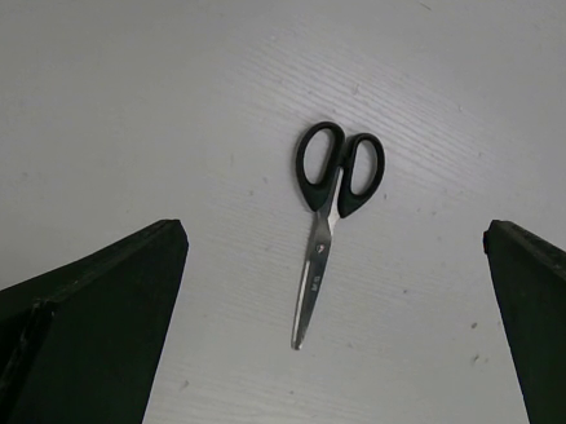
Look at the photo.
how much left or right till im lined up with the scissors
left: 0.9 centimetres
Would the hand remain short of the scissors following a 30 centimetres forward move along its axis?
no
